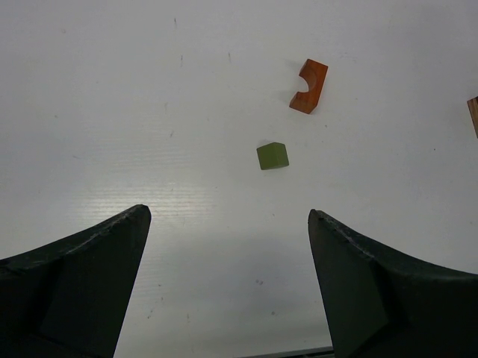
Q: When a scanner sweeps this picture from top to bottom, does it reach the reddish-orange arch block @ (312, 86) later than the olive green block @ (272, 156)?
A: No.
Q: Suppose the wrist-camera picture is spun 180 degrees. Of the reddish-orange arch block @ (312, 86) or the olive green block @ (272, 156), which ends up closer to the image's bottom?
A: The reddish-orange arch block.
